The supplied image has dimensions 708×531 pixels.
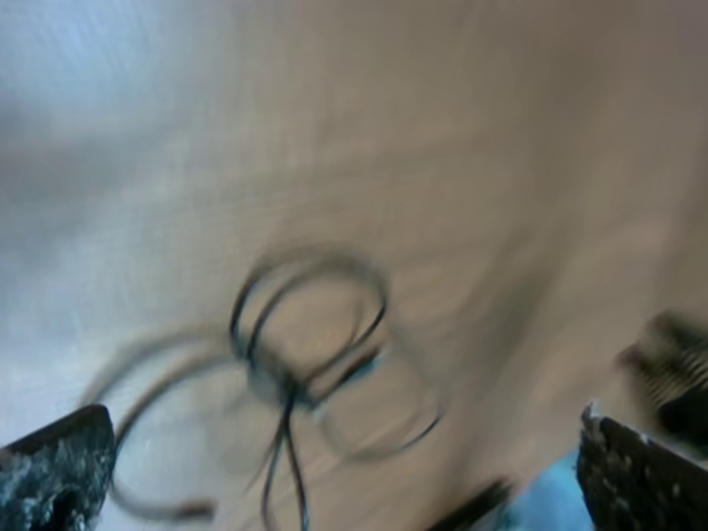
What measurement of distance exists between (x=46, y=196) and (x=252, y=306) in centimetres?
14.5

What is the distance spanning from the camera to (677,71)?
29.07 inches

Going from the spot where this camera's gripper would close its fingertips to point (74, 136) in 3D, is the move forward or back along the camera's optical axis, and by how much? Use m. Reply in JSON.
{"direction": "forward", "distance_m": 0.141}

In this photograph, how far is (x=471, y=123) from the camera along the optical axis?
1.457ft

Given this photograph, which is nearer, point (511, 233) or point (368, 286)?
point (368, 286)

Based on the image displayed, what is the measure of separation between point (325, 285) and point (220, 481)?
0.557 ft

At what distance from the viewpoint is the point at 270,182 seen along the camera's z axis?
0.319 meters

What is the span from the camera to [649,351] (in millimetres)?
392

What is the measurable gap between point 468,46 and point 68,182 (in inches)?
13.03

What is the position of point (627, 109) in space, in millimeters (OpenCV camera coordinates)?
(378, -216, 659)

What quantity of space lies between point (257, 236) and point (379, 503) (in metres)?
0.360

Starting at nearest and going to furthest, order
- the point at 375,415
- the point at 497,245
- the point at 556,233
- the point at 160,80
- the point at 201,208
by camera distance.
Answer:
the point at 160,80 → the point at 201,208 → the point at 375,415 → the point at 497,245 → the point at 556,233

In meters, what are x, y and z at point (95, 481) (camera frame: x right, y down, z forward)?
(-0.048, 0.040, 0.088)

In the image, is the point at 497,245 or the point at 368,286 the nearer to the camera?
the point at 368,286

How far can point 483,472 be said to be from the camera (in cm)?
69.1

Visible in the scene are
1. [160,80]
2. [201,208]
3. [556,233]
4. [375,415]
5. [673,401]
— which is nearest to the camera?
[160,80]

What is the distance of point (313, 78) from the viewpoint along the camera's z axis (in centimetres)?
31.9

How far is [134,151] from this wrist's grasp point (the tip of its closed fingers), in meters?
0.222

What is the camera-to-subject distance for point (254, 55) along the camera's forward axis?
288 millimetres

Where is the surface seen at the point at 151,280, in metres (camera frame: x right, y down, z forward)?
(-0.120, 0.009, 0.283)

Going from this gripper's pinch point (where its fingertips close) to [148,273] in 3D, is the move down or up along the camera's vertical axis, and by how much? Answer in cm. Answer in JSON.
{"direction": "up", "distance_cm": 2.9}

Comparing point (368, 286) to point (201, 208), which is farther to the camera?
point (368, 286)

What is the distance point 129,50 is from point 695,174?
90.1 centimetres

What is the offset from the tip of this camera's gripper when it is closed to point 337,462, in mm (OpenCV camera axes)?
(-15, 153, 358)

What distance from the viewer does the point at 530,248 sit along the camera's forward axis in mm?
586

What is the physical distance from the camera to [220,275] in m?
0.314
